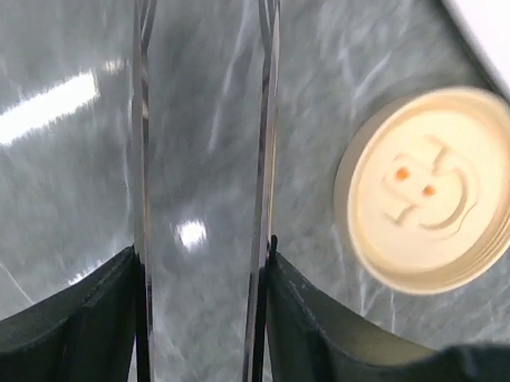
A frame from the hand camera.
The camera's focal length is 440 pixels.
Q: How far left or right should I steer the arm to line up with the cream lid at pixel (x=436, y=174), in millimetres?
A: For the cream lid at pixel (x=436, y=174): 129 mm right.
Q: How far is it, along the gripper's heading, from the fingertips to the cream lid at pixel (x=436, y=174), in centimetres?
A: Something like 9.4 cm.
